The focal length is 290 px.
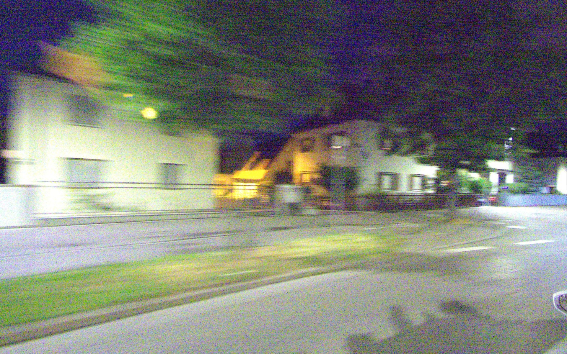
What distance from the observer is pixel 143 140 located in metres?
15.2

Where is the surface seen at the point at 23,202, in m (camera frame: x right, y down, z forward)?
(-6.99, 0.60, 7.75)

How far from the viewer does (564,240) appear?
27.4 feet

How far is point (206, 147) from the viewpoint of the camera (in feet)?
56.2

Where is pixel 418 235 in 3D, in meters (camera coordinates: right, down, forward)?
(3.82, 1.56, 8.40)

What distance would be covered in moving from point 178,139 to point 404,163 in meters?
17.2

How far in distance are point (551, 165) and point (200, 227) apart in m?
54.9

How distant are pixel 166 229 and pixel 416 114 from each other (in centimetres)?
1245

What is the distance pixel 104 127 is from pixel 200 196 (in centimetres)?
587

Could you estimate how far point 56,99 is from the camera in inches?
516

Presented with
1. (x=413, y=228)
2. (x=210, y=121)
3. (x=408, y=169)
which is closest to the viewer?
(x=210, y=121)

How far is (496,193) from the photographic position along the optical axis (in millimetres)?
23546

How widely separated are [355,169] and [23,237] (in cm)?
1668

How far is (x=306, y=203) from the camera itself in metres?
12.5

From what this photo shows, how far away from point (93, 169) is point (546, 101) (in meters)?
19.2

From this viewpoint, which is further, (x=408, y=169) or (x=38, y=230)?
(x=408, y=169)

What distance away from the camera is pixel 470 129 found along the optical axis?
1266cm

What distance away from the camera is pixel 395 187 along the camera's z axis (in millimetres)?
22916

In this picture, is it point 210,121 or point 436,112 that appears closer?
point 210,121

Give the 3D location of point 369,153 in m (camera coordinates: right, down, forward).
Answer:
(6.20, -1.79, 21.46)

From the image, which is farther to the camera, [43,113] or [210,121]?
[43,113]

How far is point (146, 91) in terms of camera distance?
4182 mm

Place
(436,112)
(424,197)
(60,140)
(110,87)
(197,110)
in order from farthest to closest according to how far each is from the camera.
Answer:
(424,197) → (60,140) → (436,112) → (197,110) → (110,87)
